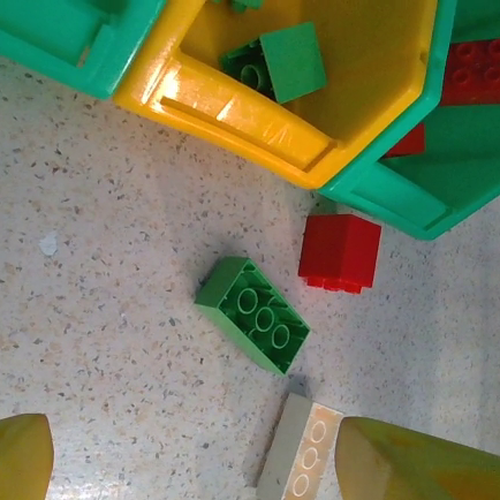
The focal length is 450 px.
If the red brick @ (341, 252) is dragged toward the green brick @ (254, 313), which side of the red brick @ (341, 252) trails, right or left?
right
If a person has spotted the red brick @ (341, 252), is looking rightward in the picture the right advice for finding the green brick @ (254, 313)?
no
